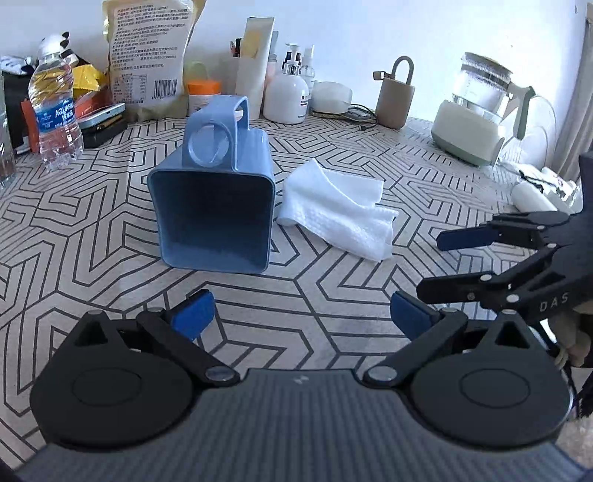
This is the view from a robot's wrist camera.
Estimate depth: the printed bag near x=148, y=55.
Answer: 12.2in
How far away from the viewer does the surface at x=314, y=187 sit?
Answer: 8.8in
Compare the depth of the beige holder near x=394, y=96 and the crumpled white cloth near x=339, y=207; which is closer to the camera?
Answer: the crumpled white cloth
Let me know the depth of the surface at x=469, y=299.
Answer: 5.4in
